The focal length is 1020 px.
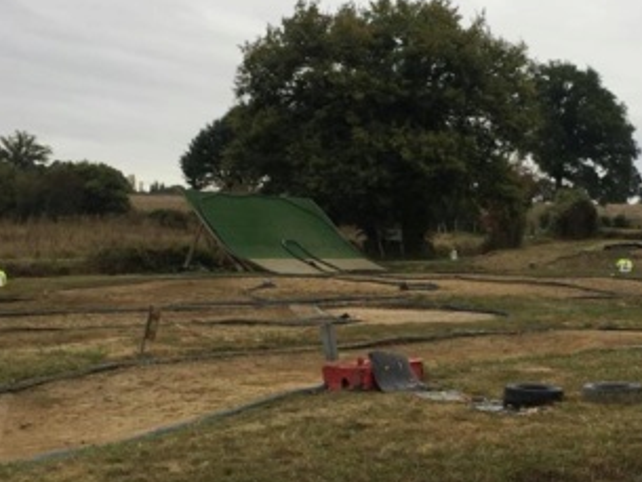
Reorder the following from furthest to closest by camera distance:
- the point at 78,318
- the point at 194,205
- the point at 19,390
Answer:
1. the point at 194,205
2. the point at 78,318
3. the point at 19,390

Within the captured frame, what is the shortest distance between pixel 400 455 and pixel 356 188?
28.9 metres

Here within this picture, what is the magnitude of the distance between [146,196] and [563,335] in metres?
67.6

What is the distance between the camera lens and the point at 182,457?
253 inches

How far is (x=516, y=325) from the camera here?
1472cm

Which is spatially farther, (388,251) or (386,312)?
(388,251)

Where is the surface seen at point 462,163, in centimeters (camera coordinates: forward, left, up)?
(3483, -485, 268)

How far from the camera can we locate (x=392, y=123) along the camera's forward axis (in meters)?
35.9

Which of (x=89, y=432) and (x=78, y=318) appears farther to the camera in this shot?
(x=78, y=318)

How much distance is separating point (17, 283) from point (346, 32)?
1643 cm

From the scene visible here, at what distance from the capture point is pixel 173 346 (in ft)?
42.6

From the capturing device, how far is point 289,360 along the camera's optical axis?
11.9m

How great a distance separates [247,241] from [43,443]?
65.1 feet

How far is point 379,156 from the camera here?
35.0 metres

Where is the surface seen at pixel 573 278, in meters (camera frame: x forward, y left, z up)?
(24.51, -6.16, -0.93)

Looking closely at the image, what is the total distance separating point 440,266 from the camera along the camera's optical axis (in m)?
29.5

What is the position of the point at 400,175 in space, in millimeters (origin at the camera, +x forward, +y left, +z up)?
(35484, -2791, 2271)

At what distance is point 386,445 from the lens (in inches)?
261

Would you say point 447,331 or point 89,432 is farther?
point 447,331

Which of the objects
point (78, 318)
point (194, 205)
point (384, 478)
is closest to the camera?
point (384, 478)

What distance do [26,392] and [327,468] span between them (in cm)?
497

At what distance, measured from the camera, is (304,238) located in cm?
2944

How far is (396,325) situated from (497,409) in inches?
280
